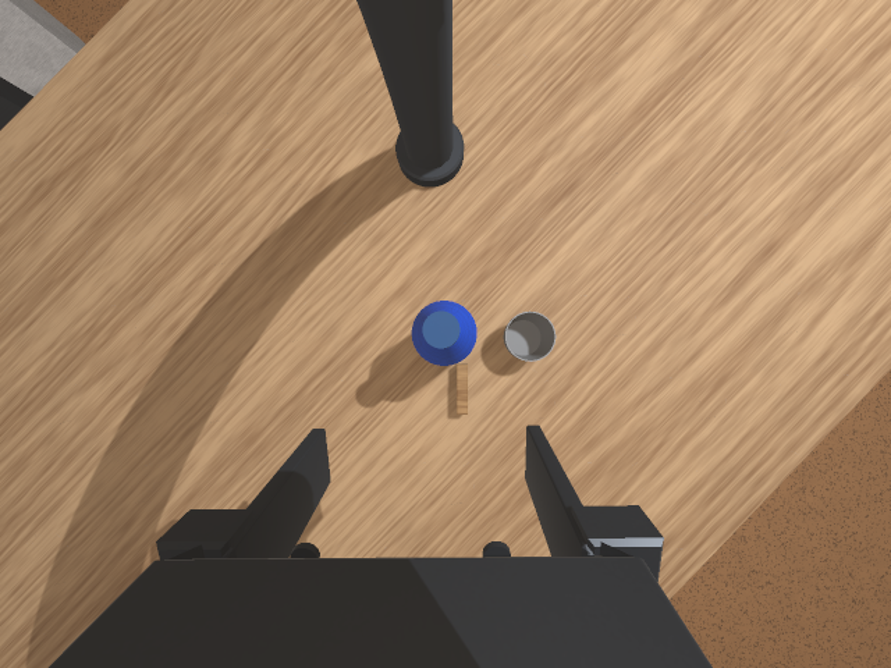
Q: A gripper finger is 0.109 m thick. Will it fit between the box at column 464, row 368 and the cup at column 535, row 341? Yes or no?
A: no
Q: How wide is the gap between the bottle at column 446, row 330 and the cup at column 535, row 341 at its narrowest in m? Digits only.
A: 0.036
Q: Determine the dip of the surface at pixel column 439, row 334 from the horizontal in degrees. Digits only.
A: 0
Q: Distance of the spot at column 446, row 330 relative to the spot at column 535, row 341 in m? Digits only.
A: 0.201
